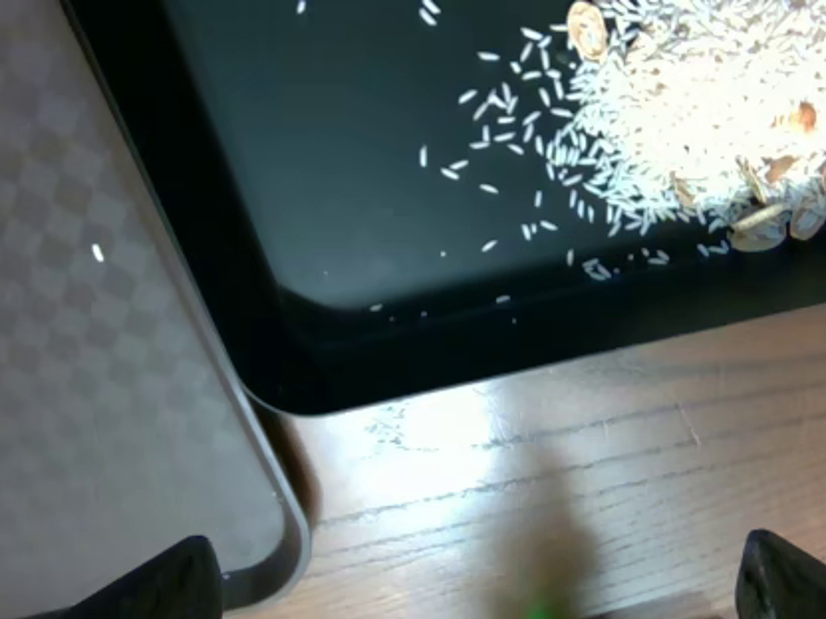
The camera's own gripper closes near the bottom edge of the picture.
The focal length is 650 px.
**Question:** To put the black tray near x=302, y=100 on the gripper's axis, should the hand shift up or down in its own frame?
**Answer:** You'd move up.

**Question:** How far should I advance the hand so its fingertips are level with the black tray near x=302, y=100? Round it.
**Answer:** Roughly 17 cm.

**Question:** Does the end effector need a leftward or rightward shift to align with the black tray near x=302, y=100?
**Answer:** Looks like left.

